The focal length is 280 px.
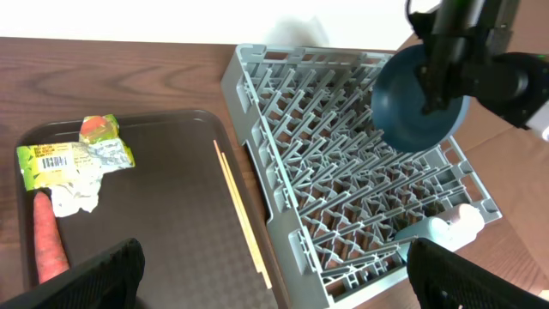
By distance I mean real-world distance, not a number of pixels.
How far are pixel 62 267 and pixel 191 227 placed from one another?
0.530 feet

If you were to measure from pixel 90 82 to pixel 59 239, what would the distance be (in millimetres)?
268

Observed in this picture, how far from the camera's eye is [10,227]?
343mm

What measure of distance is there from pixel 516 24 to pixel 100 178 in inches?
38.02

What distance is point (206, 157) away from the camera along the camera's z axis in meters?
0.493

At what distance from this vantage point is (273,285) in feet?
1.427

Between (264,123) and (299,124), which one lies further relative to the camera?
(299,124)

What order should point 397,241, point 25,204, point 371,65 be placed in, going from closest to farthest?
point 25,204 < point 397,241 < point 371,65

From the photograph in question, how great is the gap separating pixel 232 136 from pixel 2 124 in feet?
1.106

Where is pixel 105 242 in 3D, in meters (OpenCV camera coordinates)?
(-0.232, 0.119, 0.374)

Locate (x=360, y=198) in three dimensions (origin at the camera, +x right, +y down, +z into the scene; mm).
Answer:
(174, 91, 578)

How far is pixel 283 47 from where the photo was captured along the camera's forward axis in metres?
0.568

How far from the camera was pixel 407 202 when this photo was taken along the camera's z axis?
635 mm

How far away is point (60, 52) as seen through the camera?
0.479 meters

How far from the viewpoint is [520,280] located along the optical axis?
679 mm

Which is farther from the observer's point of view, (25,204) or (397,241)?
(397,241)

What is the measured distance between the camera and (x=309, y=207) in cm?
48.9

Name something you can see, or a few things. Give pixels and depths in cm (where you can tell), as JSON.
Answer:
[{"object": "brown tray", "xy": [172, 232], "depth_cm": 41.4}, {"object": "rack", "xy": [343, 189]}, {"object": "dark blue bowl", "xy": [416, 106]}]
